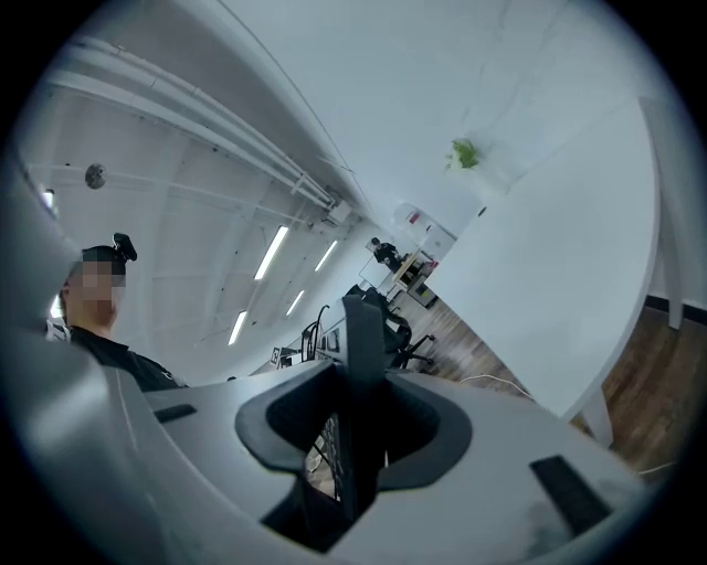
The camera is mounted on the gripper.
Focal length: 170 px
Estimate the camera's range to pixel <250, 237>. (in metres)
Answer:
About 3.1 m.
Depth of pixel <242, 299> from the viewer? (in metres)
Answer:
That's 3.9 m.
Compute the norm of the vector from pixel <250, 237> to pixel <270, 340>. (in metres)
Answer:
I'd say 3.3 m.
Determine the distance from pixel <240, 194> to pixel <274, 330>. (in metres)
Answer:
That's roughly 4.2 m.
How far is pixel <442, 236> from me, looking through this camera? (in metres)
Answer:
1.8 m.
Pixel <274, 330> — depth? (in metres)
Answer:
It's roughly 5.1 m from the lens.
